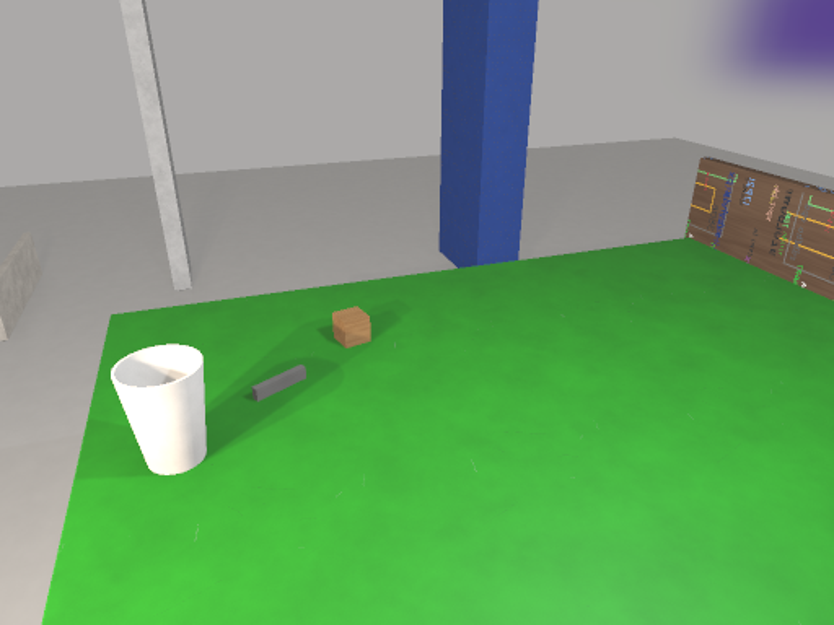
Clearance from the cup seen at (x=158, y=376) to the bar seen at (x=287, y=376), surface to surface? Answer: Approximately 7.9 cm
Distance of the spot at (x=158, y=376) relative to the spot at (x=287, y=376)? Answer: Approximately 14.9 cm
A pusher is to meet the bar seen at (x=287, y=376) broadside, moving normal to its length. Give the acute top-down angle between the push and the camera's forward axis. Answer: Approximately 47 degrees
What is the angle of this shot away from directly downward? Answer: Approximately 64 degrees
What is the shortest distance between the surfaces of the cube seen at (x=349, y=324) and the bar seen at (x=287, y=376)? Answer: Approximately 7.9 cm
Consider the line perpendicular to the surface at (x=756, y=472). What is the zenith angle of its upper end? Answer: Approximately 0 degrees
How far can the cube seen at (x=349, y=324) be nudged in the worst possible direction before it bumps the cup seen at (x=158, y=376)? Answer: Approximately 22.2 cm
